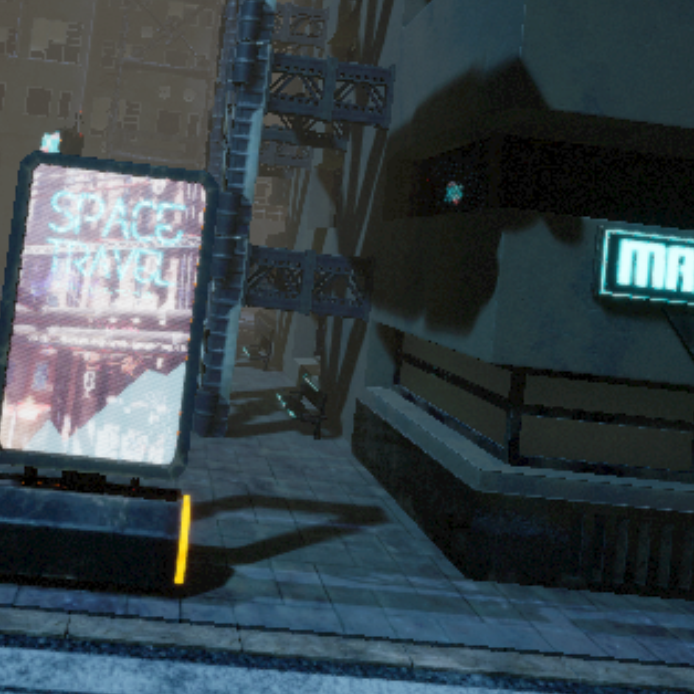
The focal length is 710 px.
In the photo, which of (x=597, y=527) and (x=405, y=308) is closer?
(x=597, y=527)

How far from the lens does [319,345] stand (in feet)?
55.8

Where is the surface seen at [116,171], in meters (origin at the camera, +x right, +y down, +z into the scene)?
(-1.90, -1.44, 5.44)

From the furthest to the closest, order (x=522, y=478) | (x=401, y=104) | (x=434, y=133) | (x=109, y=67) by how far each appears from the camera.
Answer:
1. (x=109, y=67)
2. (x=401, y=104)
3. (x=434, y=133)
4. (x=522, y=478)

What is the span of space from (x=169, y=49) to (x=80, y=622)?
103ft

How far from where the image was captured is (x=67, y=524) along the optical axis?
18.3ft

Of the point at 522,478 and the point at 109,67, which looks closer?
the point at 522,478

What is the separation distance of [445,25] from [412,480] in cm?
560

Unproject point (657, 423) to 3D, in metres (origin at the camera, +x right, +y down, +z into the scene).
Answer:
(3.00, 0.65, 8.07)

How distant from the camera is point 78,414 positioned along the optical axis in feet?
35.3

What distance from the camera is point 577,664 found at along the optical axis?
634cm

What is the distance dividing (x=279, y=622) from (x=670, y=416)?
15.2ft

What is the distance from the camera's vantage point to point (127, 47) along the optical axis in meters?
30.8

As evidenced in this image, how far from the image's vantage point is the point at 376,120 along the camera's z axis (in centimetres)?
1079

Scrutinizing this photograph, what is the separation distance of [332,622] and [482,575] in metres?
1.93

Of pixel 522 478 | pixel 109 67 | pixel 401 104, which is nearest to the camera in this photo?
pixel 522 478

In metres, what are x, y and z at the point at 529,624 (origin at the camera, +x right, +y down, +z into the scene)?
(1.40, 2.18, 6.77)

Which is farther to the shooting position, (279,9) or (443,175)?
(279,9)

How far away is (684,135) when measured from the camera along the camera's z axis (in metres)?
7.81

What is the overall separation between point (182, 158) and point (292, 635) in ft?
93.9

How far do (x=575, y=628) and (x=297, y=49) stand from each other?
53.0ft

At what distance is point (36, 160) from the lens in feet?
17.3

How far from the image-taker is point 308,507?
8561 millimetres
